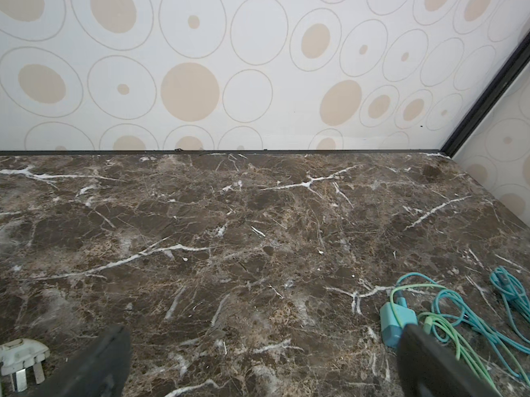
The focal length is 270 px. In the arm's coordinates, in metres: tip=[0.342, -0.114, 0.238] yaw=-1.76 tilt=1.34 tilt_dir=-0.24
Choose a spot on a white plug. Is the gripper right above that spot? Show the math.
White plug: pixel (17, 358)
Where the gripper would land: below the picture
Offset right in the picture ≈ -0.177 m
Offset up in the picture ≈ 0.049 m
Picture right, in the arm's axes = (cos(yaw), sin(yaw)) = (cos(-1.76), sin(-1.76)) = (-0.188, -0.982)
Picture up, in the arm's axes = (-sin(yaw), cos(yaw)) = (0.982, -0.188)
Move = offset right × picture right + offset up × picture up = -0.177 × (-0.188, -0.982) + 0.049 × (0.982, -0.188) = (0.081, 0.165) m
Goal = tip + move = (0.342, -0.114) + (0.081, 0.165) = (0.423, 0.051) m
Length of the move = √(0.081² + 0.165²) = 0.184 m
Lined up (within 0.02 m)? 0.184 ≥ 0.02, so no
